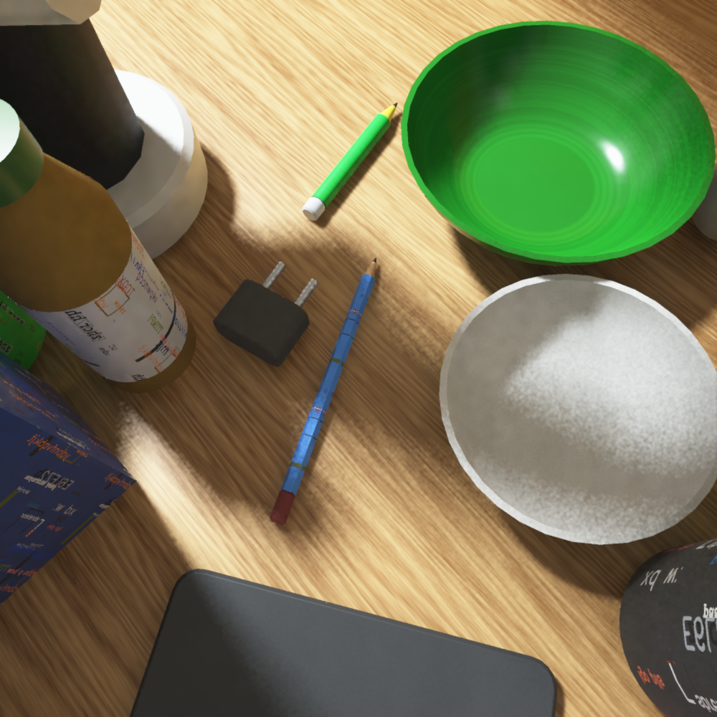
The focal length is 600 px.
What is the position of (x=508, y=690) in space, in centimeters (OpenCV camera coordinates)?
(5.6, 12.4, 22.6)

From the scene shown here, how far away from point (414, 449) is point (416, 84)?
0.18 meters

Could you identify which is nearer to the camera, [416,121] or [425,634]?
[425,634]

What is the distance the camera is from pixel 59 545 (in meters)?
0.25

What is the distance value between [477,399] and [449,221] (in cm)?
8.1

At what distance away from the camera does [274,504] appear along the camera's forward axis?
0.26 meters

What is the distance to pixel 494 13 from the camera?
0.38 metres

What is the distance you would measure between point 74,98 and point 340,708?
0.26 meters

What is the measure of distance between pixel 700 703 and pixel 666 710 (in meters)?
0.04

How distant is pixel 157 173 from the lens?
0.953 ft

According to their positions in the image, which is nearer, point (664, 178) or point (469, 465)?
point (469, 465)

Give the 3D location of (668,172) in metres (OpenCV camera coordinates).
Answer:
(0.152, -0.091, 0.296)

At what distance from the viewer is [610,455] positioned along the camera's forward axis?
0.26 metres

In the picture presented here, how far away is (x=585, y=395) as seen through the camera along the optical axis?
0.898ft

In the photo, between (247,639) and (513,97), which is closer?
(247,639)

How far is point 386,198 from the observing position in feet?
1.06

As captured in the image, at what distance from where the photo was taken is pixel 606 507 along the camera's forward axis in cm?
24.6
